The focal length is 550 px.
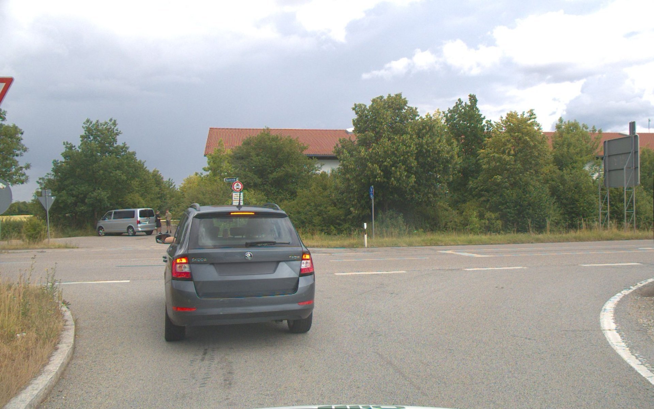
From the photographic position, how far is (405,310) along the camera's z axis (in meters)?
7.87

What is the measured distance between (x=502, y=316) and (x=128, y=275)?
29.4 feet

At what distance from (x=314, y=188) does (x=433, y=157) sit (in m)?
8.38

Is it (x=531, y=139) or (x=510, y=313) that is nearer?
(x=510, y=313)

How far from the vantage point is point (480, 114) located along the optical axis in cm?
4257

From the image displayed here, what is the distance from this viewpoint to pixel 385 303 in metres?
8.39

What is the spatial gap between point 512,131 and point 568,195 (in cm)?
511

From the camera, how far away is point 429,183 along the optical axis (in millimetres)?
33003

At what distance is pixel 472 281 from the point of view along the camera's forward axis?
1061cm

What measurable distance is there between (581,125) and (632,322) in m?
38.4

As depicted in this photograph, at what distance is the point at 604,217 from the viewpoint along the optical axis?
34.6m

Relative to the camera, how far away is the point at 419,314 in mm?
7549

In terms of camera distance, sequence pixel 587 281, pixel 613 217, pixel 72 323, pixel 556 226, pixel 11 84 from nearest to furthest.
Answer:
pixel 72 323, pixel 11 84, pixel 587 281, pixel 556 226, pixel 613 217

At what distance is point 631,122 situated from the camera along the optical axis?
27363 mm

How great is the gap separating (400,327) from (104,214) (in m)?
48.3

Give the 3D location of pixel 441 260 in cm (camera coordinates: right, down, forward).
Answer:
(299, 156, 1507)

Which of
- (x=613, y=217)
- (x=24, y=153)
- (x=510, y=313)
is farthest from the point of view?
(x=613, y=217)

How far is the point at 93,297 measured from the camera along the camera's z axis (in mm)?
9153

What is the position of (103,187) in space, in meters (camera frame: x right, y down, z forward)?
(-19.20, -1.09, 46.19)

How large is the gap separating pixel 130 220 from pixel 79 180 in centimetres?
653

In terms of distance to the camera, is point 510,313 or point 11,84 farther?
point 11,84

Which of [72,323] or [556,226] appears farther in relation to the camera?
[556,226]

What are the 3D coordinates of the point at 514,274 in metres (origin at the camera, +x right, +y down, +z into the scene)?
(3.82, 1.47, 11.52)
